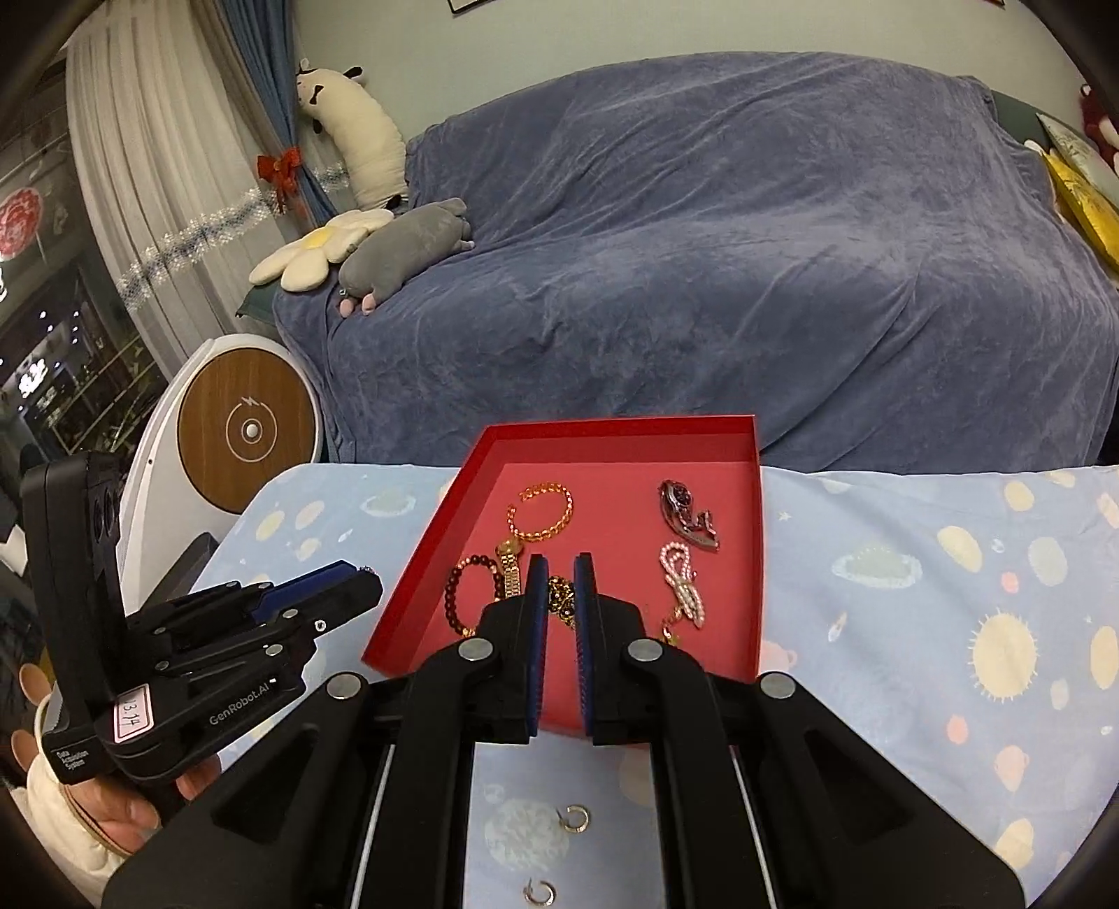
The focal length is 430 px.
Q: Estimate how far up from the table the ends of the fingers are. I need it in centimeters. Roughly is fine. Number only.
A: 16
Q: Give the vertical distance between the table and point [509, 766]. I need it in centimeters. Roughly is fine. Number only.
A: 0
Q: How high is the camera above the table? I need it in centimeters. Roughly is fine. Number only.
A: 27
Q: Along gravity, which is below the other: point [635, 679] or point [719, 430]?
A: point [719, 430]
